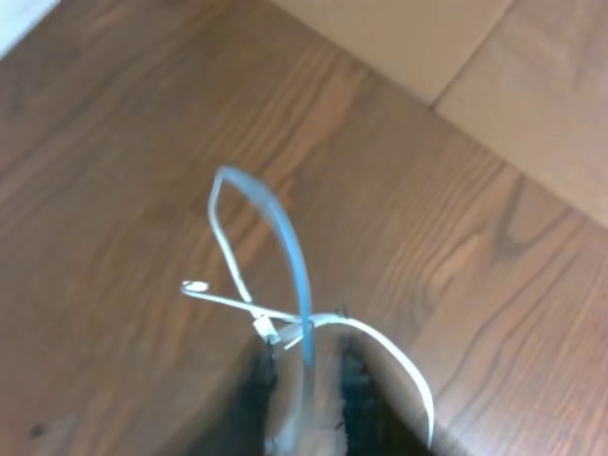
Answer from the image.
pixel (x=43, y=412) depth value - 38 centimetres
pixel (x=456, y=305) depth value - 42 centimetres
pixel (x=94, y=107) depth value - 44 centimetres
